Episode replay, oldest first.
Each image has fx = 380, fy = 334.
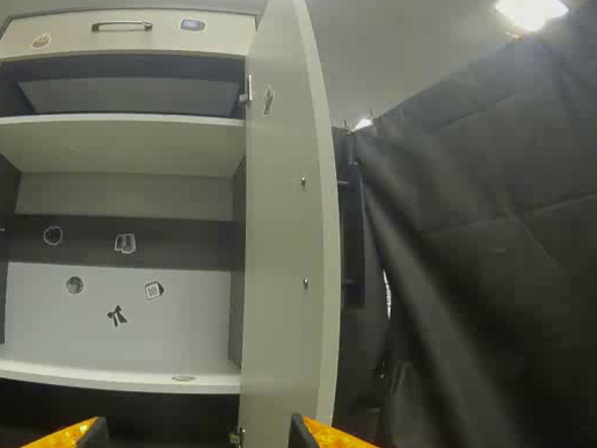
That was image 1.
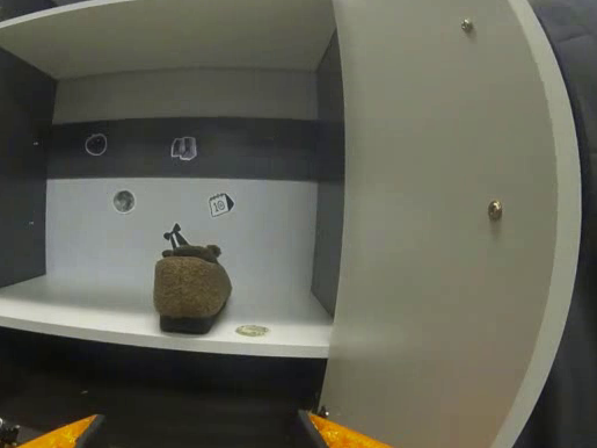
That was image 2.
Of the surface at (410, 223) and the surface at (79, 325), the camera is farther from the surface at (79, 325).
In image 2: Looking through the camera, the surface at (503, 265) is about 13 cm away.
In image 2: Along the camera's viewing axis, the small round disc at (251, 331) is 40 cm out.
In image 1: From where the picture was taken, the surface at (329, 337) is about 26 cm away.
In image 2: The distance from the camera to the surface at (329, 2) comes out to 40 cm.
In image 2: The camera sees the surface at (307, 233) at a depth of 66 cm.
